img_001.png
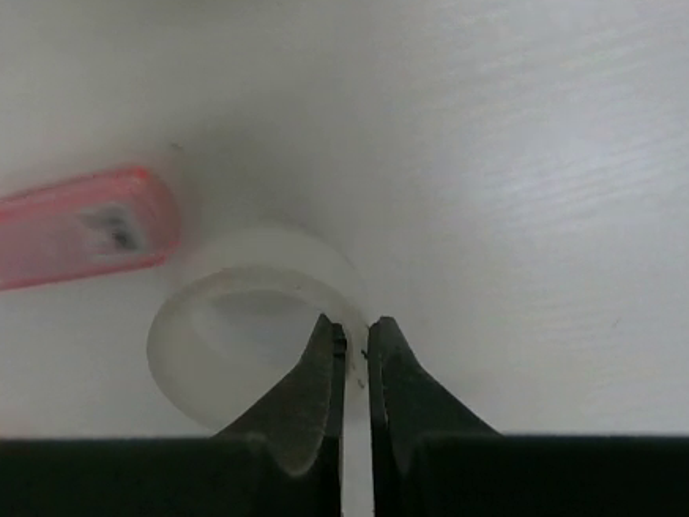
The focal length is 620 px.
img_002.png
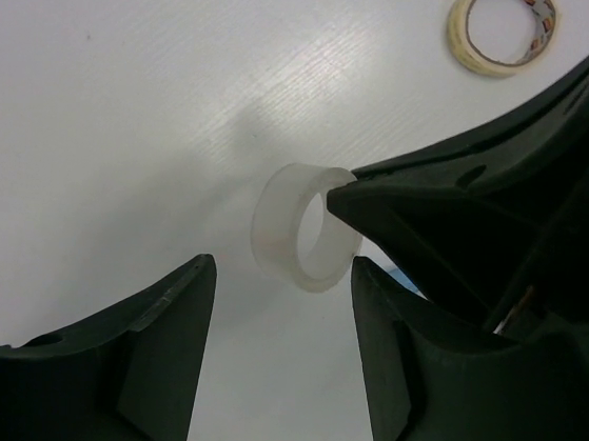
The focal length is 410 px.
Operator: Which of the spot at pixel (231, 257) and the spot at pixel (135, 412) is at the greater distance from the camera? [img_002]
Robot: spot at pixel (231, 257)
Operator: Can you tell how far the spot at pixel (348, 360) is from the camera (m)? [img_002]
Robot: 0.361
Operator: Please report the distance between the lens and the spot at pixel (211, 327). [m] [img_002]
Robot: 0.329
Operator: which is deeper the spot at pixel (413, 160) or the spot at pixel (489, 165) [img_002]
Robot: spot at pixel (413, 160)
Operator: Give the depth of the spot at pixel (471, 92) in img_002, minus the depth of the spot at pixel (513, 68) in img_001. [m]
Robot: 0.206
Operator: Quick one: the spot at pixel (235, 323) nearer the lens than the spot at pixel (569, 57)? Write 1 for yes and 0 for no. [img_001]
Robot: 0
